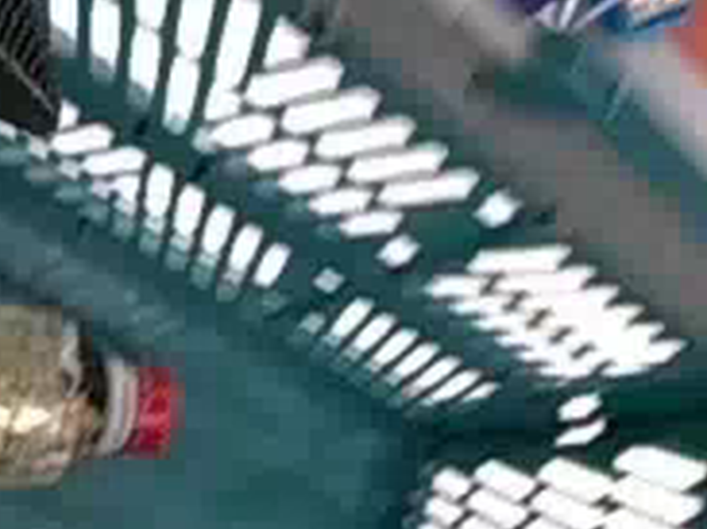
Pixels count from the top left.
The camera sees the spot at [241, 156] at a depth of 30.3 cm.
In this image, the depth of the spot at [442, 152] is roughly 26.2 cm.
From where the picture was taken, the spot at [237, 25] is about 24.5 cm away.
The direct distance between the spot at [241, 156] and the spot at [249, 295] works out to 11.1 cm.
